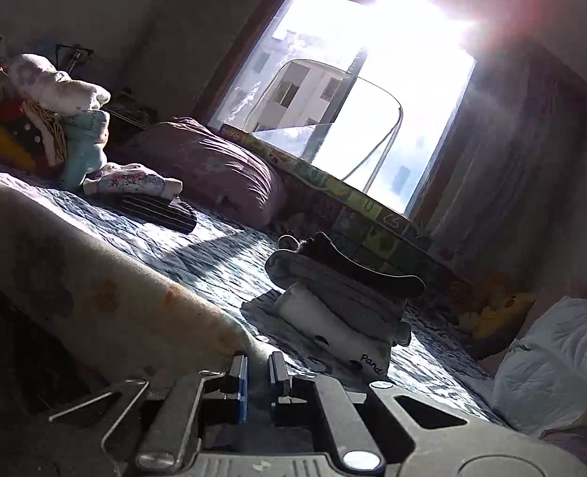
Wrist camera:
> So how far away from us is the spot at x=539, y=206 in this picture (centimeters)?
164 cm
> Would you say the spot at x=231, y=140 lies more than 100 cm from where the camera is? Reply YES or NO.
YES
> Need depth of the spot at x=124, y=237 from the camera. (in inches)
19 in
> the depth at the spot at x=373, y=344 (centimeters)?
48 cm
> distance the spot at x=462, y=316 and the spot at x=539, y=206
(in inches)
31 in
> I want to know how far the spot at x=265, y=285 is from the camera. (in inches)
25 in
